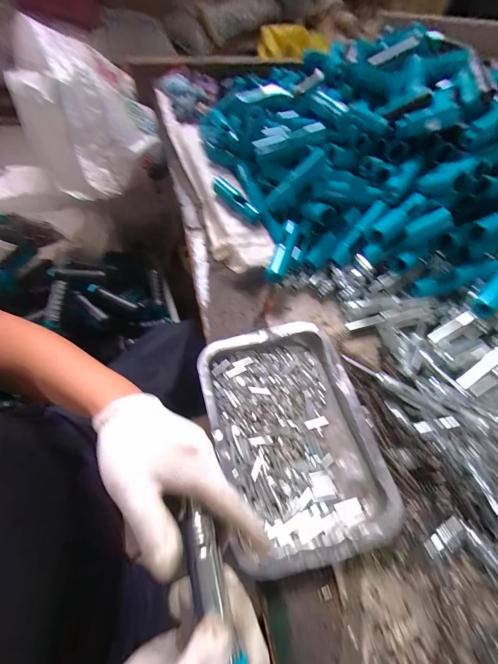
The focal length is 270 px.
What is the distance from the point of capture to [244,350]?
0.387 metres

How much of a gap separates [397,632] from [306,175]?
1.909 ft

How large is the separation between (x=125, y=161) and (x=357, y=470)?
708 millimetres

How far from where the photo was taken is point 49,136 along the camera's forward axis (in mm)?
538

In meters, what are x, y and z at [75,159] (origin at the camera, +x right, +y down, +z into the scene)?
(-0.355, -0.353, 0.555)

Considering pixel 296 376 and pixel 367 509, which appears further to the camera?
pixel 296 376

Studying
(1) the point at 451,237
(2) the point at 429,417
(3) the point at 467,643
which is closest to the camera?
(3) the point at 467,643

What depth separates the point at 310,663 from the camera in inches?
9.57

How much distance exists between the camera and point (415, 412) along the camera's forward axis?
1.185 feet

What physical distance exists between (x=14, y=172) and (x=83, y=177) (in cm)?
21.7

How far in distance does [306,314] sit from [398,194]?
0.786 ft

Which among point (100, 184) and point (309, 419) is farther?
point (100, 184)

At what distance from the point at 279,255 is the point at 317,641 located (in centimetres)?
45.2

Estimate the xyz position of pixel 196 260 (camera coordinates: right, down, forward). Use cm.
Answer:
(-9.5, -13.2, 49.8)

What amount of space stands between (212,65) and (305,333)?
879 millimetres

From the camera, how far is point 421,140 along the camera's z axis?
1.484ft

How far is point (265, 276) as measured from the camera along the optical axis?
1.494ft

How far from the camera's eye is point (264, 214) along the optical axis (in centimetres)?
50.6

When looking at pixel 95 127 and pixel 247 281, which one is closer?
pixel 247 281

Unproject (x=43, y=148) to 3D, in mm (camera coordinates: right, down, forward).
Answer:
(-421, -375, 556)

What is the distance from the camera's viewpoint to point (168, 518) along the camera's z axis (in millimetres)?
182

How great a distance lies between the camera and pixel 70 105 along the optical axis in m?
0.527

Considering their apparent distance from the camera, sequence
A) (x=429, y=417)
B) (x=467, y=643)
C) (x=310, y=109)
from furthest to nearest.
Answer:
(x=310, y=109) → (x=429, y=417) → (x=467, y=643)
